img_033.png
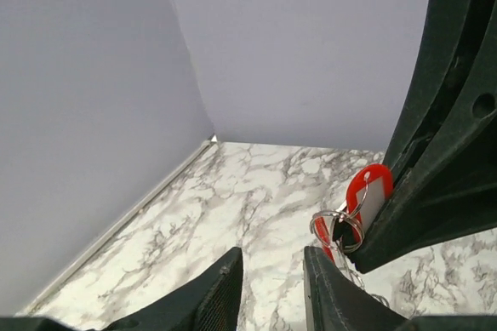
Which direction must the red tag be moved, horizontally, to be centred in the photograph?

Left.

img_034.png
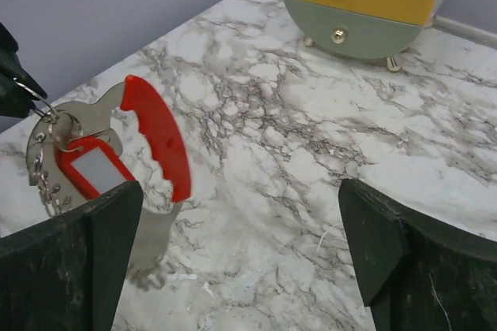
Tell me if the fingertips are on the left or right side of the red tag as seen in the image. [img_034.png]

Right.

